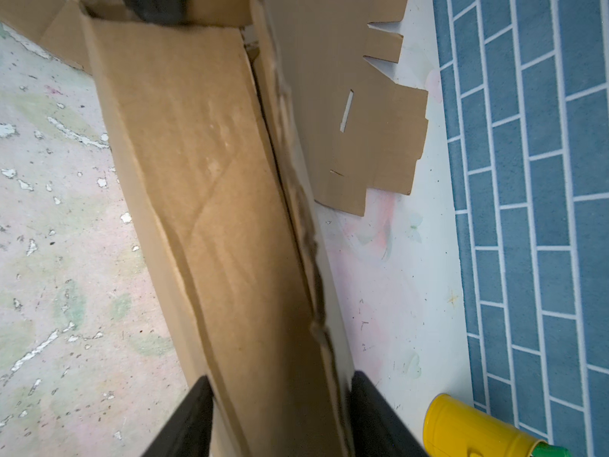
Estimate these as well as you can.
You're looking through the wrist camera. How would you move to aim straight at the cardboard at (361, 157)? Right by 11.4 centimetres and up by 2.5 centimetres
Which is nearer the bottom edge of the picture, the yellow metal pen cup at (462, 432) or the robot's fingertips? The yellow metal pen cup at (462, 432)
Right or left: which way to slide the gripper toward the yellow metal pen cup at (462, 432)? Right
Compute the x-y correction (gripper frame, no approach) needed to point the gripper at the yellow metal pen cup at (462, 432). Right by 25.8 centimetres and down by 29.4 centimetres
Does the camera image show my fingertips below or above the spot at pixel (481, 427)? Above
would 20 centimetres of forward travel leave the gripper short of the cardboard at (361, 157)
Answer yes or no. Yes
